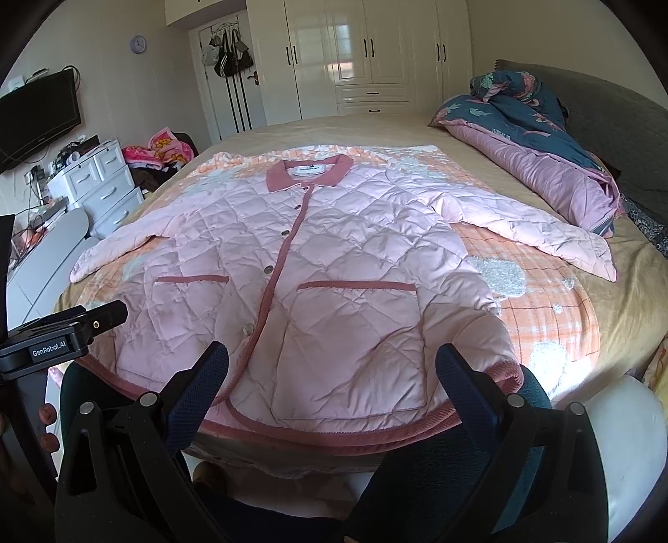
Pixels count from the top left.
The wardrobe at (359, 59) or the spot at pixel (392, 277), farther from camera?
The wardrobe at (359, 59).
Tell me how far into the scene the spot at pixel (222, 84) sits, measured from the camera.
8.1 ft.
Distance to the spot at pixel (216, 125) exceeds distance to the spot at pixel (326, 100) by how much?
1.9 ft.
